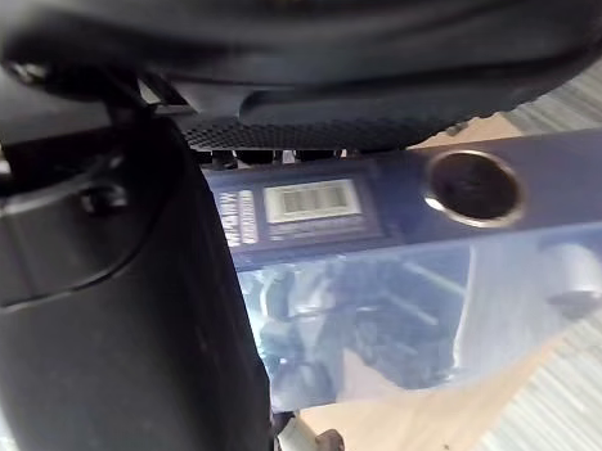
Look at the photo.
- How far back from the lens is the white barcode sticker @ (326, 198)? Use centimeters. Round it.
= 11
